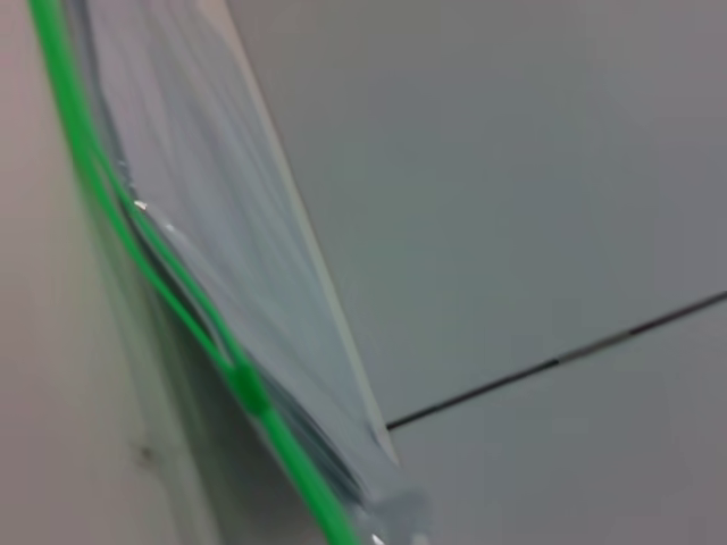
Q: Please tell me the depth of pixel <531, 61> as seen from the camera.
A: 45.7 cm.
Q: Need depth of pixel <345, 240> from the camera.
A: 46.4 cm.
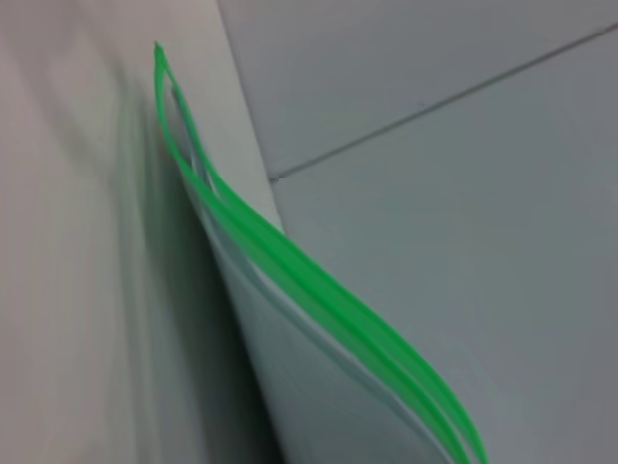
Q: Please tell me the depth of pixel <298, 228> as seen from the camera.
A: 60.7 cm.
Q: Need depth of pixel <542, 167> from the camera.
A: 55.0 cm.
